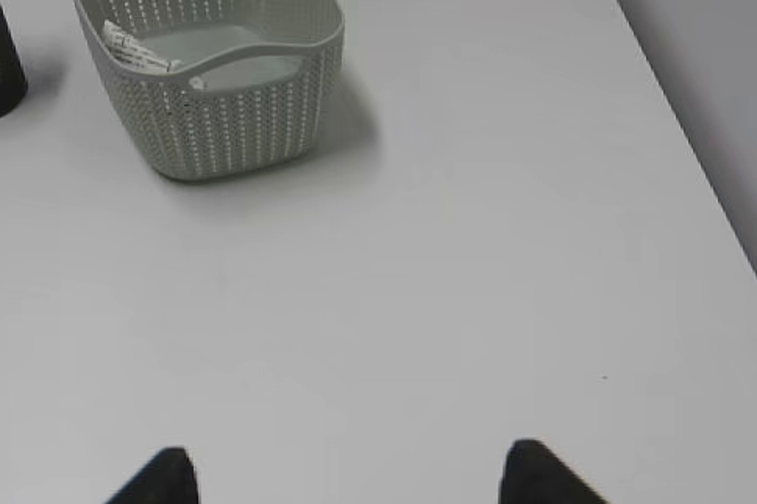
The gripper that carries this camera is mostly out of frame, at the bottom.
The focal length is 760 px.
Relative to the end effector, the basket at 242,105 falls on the left.
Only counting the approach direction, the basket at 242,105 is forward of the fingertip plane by 37 cm.
